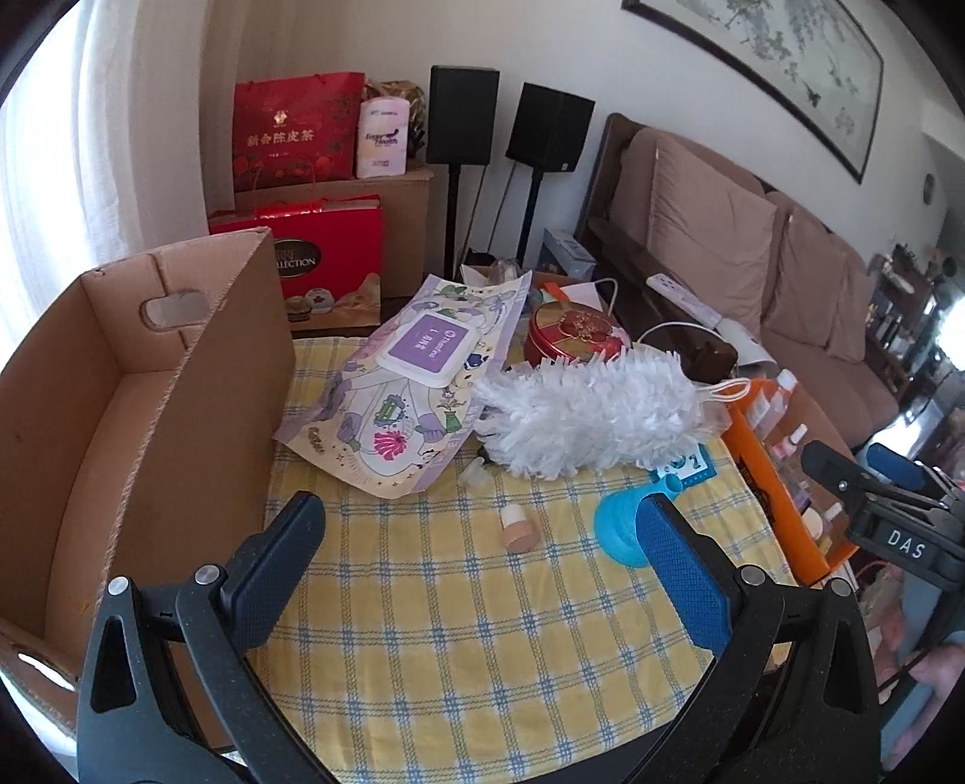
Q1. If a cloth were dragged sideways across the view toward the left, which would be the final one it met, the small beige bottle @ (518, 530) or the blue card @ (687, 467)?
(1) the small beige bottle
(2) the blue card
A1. 1

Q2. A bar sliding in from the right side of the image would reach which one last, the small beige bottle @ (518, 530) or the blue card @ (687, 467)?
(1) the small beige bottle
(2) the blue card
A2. 1

